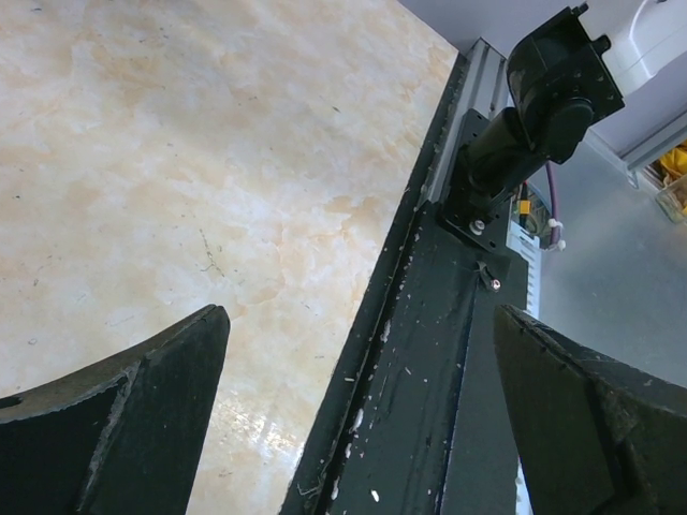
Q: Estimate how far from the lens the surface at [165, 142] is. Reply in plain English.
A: Measured from the camera, the surface at [165, 142] is 293mm away.
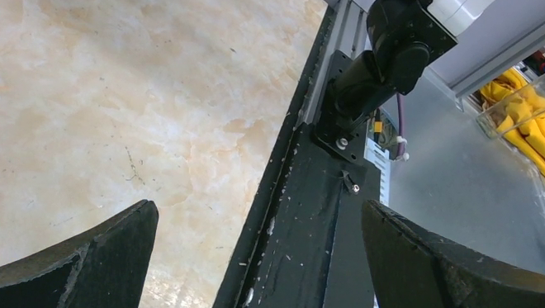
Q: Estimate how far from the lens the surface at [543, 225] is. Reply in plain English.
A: Measured from the camera, the surface at [543, 225] is 637mm away.
